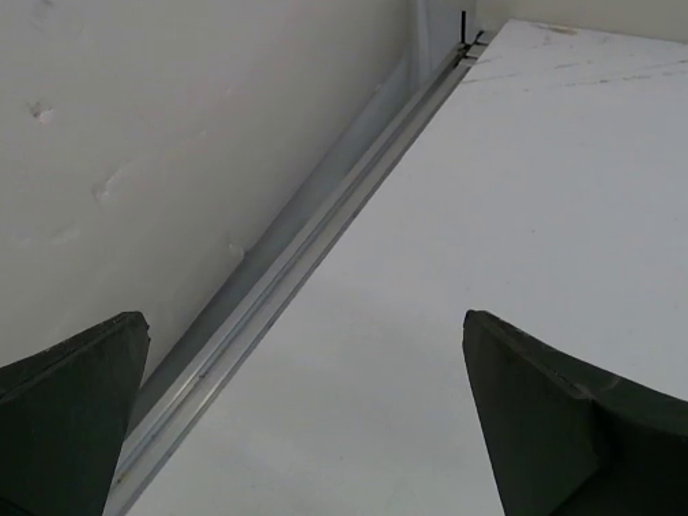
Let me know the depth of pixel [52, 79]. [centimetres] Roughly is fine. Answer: 26
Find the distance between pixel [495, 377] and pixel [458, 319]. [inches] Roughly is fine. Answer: 9
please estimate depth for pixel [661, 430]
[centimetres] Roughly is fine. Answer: 7
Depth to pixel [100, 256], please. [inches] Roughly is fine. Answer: 13
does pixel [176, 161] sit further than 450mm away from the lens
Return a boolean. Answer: false
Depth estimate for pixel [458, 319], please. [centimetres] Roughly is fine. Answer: 34
